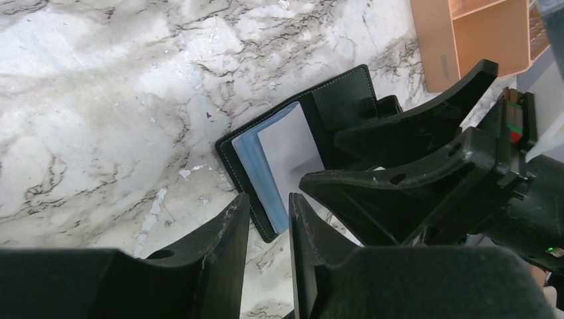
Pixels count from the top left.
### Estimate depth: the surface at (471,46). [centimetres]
34.8 cm

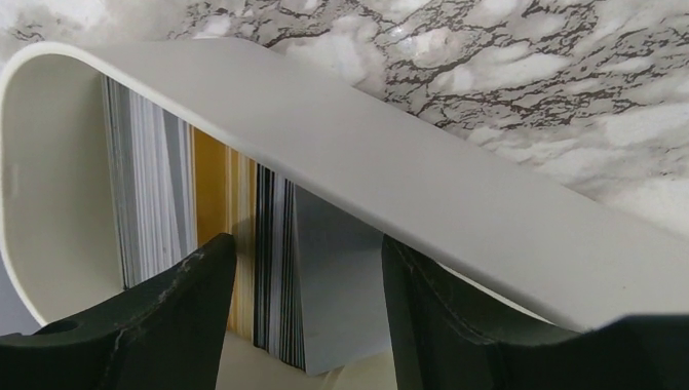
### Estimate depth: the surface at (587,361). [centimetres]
4.1 cm

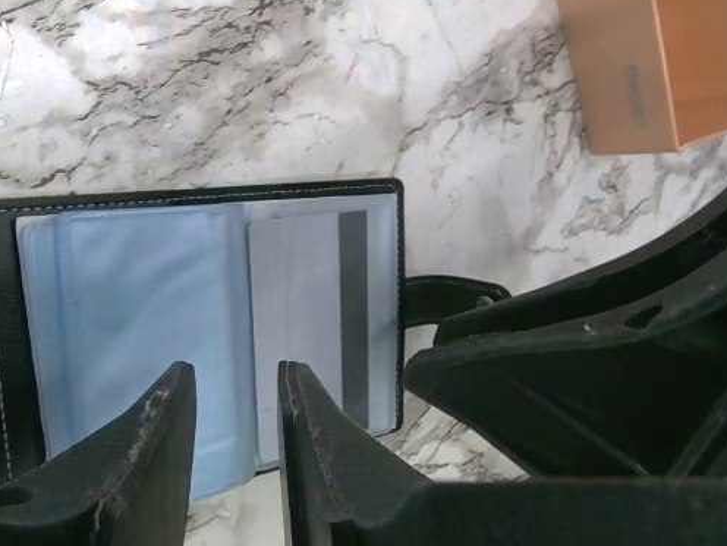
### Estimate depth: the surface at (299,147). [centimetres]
22.5 cm

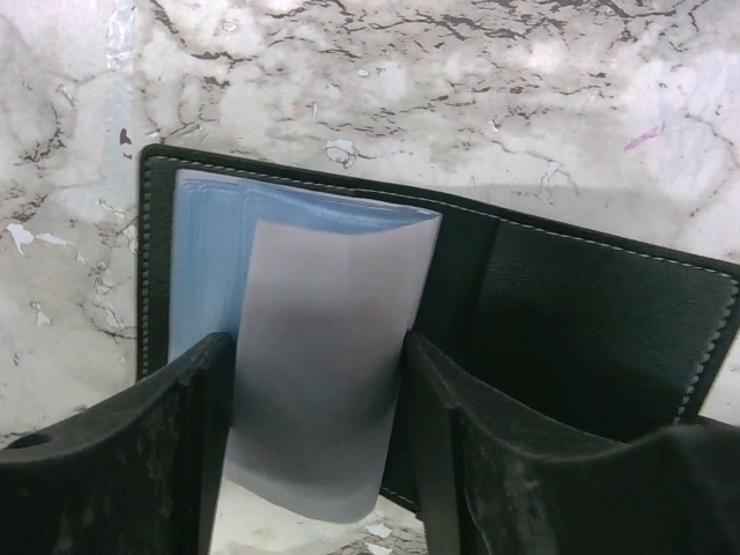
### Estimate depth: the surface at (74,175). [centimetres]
14.0 cm

